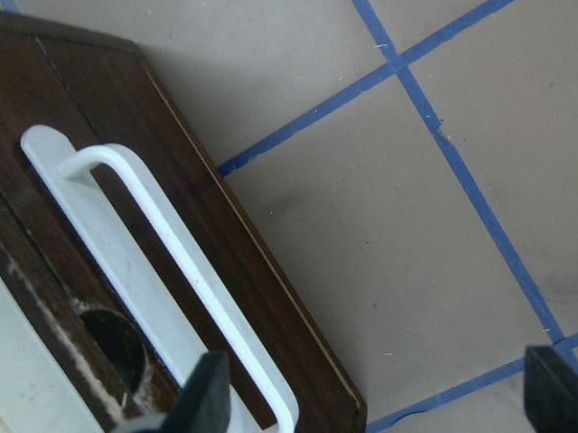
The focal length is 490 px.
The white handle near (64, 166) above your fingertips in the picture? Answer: yes
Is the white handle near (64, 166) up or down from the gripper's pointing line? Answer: up
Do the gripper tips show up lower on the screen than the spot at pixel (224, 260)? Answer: yes
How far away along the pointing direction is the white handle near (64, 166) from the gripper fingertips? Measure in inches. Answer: 2.3 in
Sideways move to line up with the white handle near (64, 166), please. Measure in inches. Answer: left by 5.2 in
